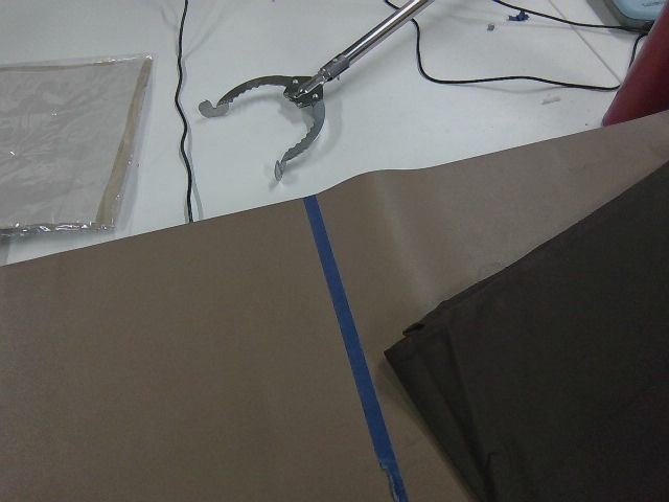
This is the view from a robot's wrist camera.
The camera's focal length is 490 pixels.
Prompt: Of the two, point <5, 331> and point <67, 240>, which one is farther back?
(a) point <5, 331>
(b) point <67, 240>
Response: (b) point <67, 240>

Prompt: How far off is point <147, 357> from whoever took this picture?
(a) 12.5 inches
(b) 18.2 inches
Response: (a) 12.5 inches

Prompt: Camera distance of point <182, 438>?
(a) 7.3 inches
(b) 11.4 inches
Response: (b) 11.4 inches

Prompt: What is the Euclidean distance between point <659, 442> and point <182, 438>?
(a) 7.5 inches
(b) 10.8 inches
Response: (b) 10.8 inches

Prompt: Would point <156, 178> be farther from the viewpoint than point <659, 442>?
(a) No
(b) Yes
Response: (b) Yes

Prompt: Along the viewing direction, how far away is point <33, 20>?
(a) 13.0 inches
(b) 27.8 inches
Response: (b) 27.8 inches

